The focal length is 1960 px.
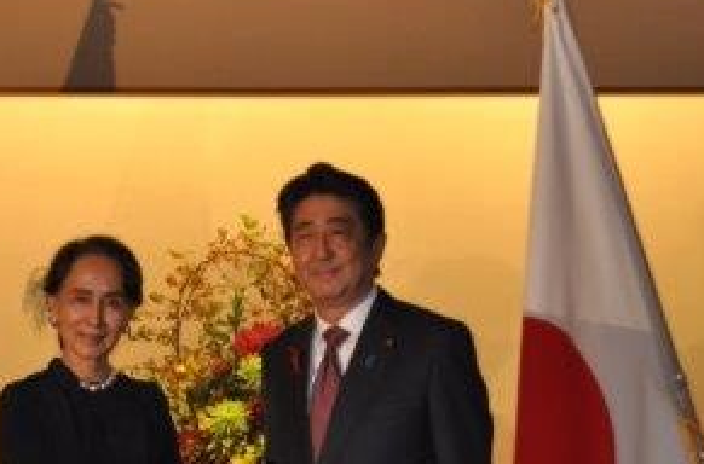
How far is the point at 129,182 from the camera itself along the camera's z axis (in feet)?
18.6

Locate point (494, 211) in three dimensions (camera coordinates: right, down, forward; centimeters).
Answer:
(41, -6, 567)

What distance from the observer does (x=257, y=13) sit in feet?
16.6

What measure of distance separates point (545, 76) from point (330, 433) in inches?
39.1

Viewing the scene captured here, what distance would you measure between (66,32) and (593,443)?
1950 millimetres

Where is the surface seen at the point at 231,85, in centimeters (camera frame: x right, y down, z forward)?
(-31, -38, 505)

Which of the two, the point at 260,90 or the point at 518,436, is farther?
the point at 260,90

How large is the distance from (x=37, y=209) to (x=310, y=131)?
827 millimetres

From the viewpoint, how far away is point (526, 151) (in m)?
5.69

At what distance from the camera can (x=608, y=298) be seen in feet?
12.8

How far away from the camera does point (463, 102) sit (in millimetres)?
5687

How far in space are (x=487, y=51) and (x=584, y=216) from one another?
47.3 inches

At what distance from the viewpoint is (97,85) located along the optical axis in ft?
16.5

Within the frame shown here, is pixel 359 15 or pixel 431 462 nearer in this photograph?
pixel 431 462

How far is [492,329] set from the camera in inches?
224

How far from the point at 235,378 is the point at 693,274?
4.66 ft

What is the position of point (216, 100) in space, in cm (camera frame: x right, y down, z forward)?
(-39, -38, 567)

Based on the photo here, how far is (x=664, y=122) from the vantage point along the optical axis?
5667 millimetres

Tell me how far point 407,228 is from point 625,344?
184cm

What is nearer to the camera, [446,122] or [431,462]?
[431,462]

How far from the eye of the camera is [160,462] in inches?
144
